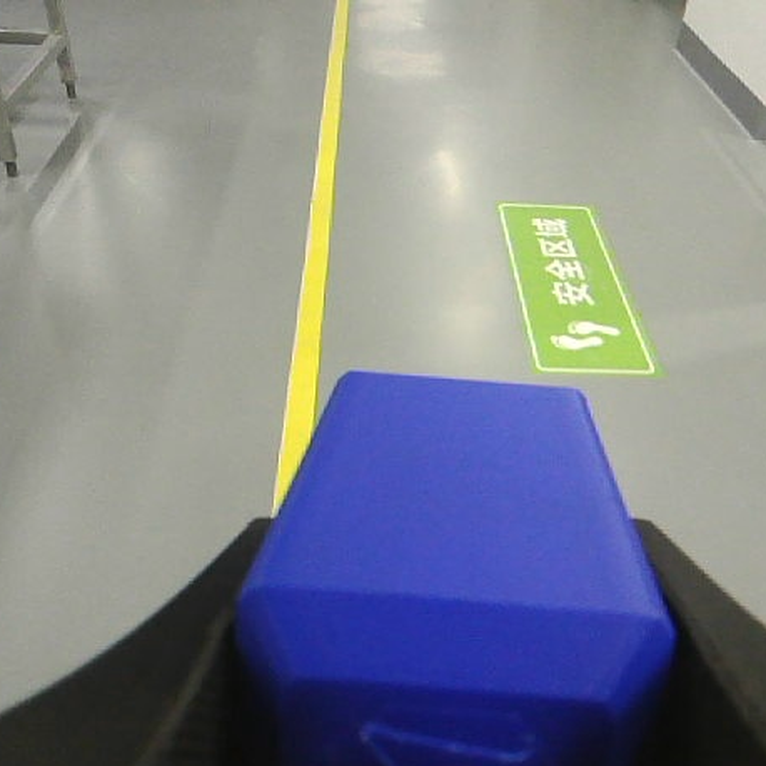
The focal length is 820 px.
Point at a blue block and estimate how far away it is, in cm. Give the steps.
Position in the image: (456, 553)
Edges: (244, 585), (658, 585)
Apparent size = 658 - 244 = 414 px
Physical size ~ 4.7 cm
Depth = focal length * physical size / apparent size = 820 * 4.7 / 414 = 9.3 cm
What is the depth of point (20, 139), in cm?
240.9
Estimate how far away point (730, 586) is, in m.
1.367
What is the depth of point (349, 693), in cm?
8.4
